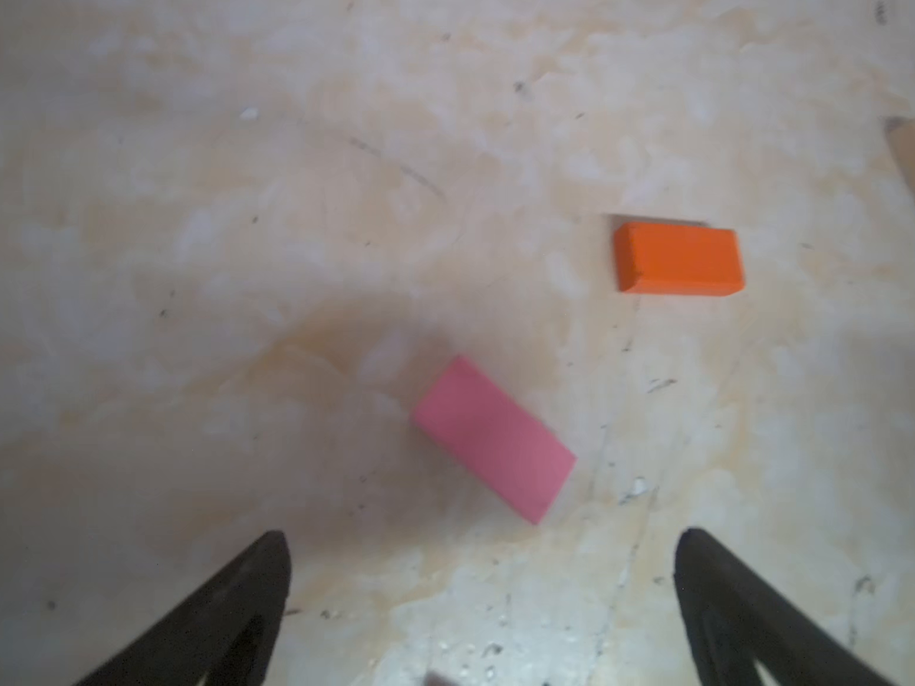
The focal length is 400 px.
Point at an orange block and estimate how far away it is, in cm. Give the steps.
Pixel: (681, 260)
Endpoints: (615, 256), (740, 261)
Size in pixels = √((740 − 615)² + (261 − 256)²) = 125 px
Physical size ≈ 6.3 cm
Distance from the camera = focal length × physical size / size in pixels = 400 × 6.3 / 125 = 20.2 cm
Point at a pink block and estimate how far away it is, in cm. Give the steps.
Pixel: (469, 416)
Endpoints: (434, 385), (558, 492)
Size in pixels = √((558 − 434)² + (492 − 385)²) = 164 px
Physical size ≈ 6.1 cm
Distance from the camera = focal length × physical size / size in pixels = 400 × 6.1 / 164 = 14.9 cm
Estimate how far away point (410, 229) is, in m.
0.172
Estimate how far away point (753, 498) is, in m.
0.185
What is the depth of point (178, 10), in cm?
16.7
